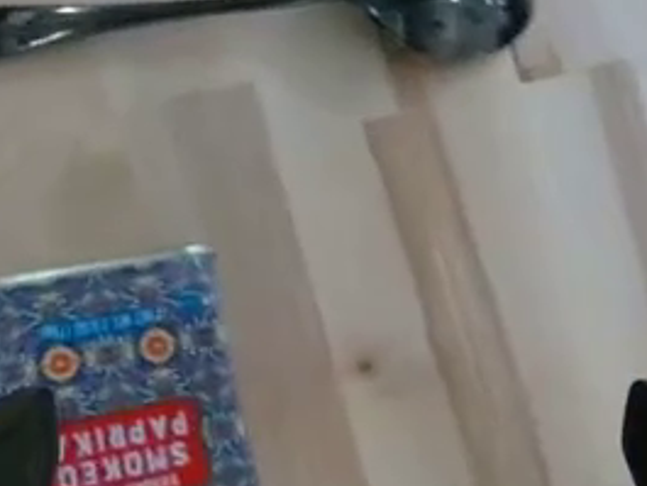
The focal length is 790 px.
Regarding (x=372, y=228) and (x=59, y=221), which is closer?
(x=59, y=221)

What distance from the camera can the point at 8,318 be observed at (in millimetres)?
178

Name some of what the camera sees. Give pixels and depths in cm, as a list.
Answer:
- blue smoked paprika tin (111, 445): 18.0 cm
- black spoon (218, 3): 24.6 cm

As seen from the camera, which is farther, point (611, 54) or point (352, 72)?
point (611, 54)

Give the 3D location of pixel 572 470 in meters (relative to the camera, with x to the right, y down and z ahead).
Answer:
(0.082, 0.075, 0.260)

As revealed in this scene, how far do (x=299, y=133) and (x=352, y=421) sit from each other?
0.091 meters

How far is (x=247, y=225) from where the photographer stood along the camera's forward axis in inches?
9.56

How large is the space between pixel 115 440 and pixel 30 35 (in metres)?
0.121

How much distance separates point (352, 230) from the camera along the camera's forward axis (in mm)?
251

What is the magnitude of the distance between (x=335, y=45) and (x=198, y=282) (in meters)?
0.103

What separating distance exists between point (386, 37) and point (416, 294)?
0.272 feet

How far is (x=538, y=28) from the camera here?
0.276 m

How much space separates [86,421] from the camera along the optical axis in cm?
18.0

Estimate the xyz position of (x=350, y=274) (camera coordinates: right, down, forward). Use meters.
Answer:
(0.008, 0.010, 0.249)

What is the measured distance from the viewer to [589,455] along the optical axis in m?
0.262

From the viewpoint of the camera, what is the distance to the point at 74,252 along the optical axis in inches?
9.00

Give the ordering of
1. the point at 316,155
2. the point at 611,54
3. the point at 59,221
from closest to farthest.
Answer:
the point at 59,221
the point at 316,155
the point at 611,54

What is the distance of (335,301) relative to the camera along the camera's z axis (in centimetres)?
24.7
